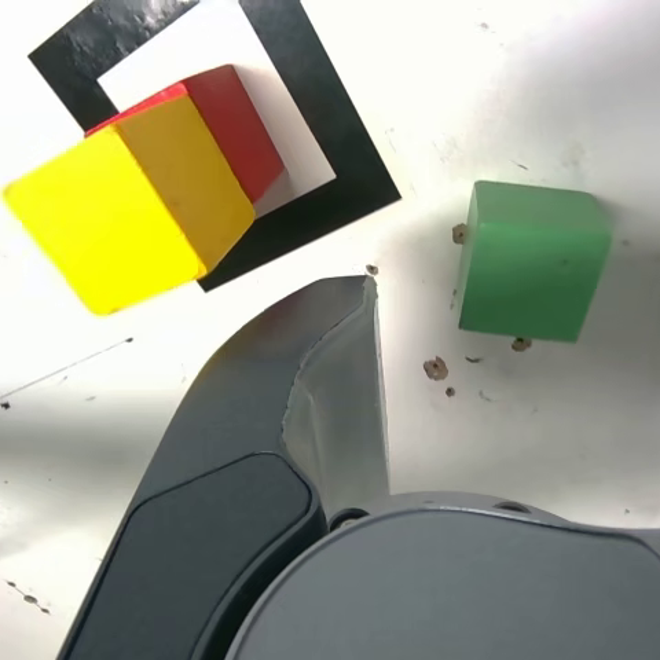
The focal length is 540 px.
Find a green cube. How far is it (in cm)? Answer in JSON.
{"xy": [536, 241], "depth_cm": 16.1}
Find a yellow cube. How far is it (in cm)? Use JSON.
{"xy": [140, 209], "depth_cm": 12.8}
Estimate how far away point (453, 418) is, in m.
0.257
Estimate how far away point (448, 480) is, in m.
0.280
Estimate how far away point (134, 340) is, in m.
0.258
